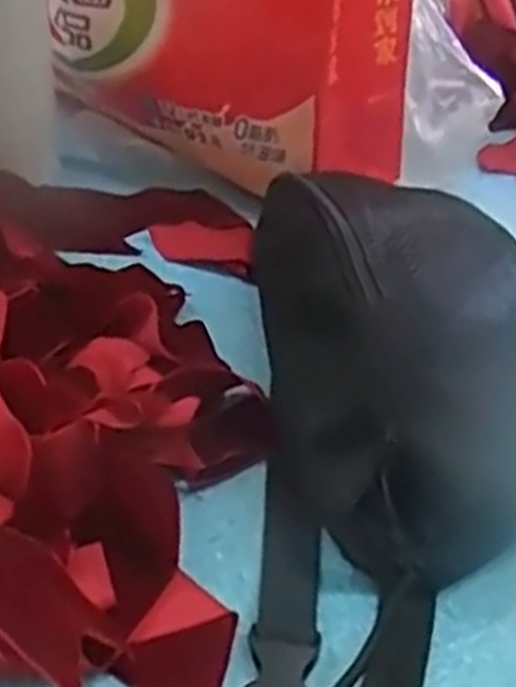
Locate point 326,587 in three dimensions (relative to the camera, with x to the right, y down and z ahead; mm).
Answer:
(29, 104, 446)

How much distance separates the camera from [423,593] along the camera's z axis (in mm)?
440

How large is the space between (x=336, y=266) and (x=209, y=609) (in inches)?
6.77

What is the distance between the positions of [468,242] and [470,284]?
5.0 cm

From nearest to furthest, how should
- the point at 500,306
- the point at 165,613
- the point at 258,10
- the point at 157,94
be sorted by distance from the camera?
1. the point at 165,613
2. the point at 500,306
3. the point at 258,10
4. the point at 157,94

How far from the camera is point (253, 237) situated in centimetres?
62.7

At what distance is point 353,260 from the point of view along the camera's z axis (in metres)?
0.492

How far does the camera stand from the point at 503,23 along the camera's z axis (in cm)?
80.8

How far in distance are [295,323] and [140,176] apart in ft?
0.758

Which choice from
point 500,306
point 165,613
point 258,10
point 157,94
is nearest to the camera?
point 165,613

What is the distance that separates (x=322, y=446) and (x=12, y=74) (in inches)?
18.81

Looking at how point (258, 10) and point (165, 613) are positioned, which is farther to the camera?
point (258, 10)

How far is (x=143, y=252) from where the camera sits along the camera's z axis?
63.9cm

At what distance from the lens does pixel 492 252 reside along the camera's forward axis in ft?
1.819

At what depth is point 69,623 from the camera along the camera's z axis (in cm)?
39.2

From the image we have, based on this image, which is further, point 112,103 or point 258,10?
point 112,103

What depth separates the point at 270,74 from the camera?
60.7 centimetres

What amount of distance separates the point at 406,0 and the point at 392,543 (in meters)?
0.368

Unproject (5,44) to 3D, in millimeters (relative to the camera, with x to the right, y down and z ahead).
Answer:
(-195, -230, 749)

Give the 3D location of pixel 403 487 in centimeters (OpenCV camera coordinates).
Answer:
(6.3, 6.2, 44.5)

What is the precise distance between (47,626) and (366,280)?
0.696 feet

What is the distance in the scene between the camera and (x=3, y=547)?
41.5cm
